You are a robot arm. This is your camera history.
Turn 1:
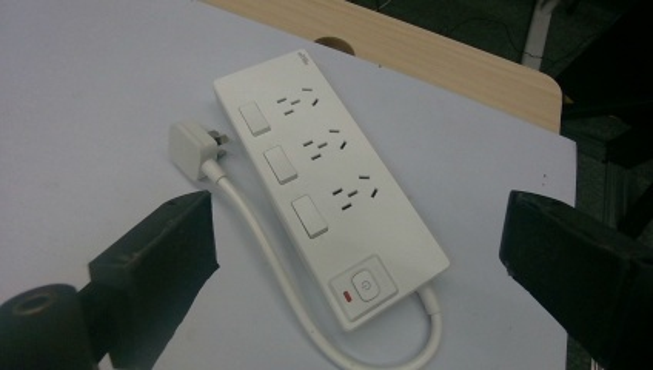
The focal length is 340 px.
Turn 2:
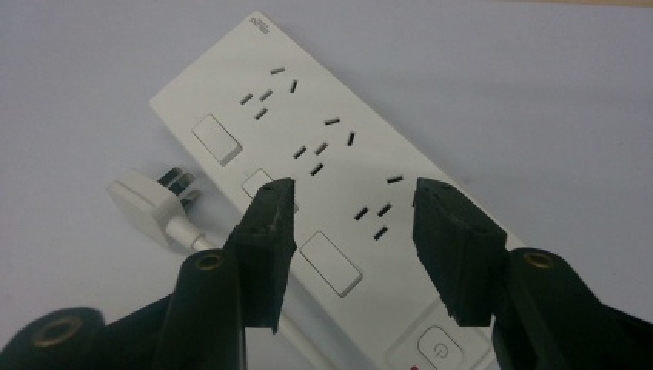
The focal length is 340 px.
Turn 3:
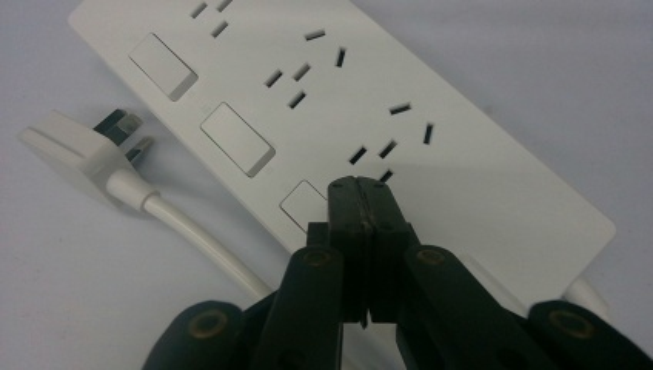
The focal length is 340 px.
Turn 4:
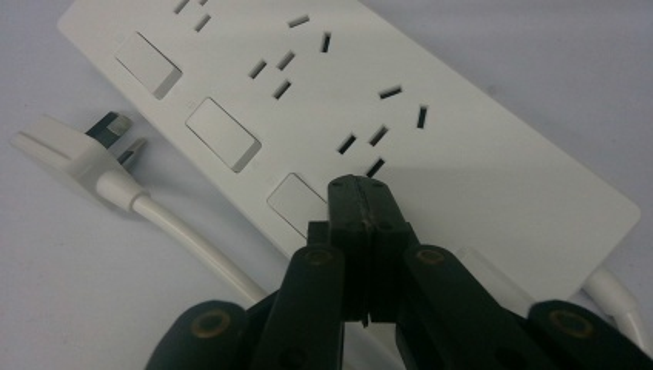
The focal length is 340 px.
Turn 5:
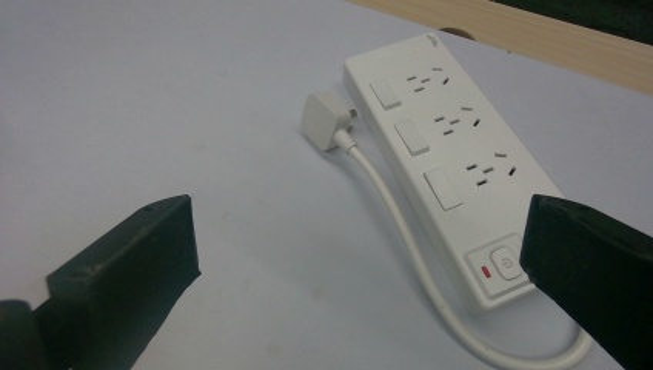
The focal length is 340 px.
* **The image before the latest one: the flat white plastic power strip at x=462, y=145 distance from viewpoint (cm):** 10.8
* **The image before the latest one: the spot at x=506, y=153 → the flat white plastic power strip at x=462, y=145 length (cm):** 1.3
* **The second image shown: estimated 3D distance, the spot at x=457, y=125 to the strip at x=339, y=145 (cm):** 7.3
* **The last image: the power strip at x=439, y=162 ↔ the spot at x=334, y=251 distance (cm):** 9.4
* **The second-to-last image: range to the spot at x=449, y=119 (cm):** 11.0
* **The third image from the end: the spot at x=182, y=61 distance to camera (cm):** 13.2
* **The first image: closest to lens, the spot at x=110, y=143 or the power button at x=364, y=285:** power button at x=364, y=285
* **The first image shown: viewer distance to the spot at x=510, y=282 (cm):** 24.9
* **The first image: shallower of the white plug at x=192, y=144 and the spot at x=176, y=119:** white plug at x=192, y=144
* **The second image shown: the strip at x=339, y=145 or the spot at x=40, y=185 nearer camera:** strip at x=339, y=145
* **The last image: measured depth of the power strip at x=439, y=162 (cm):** 23.0
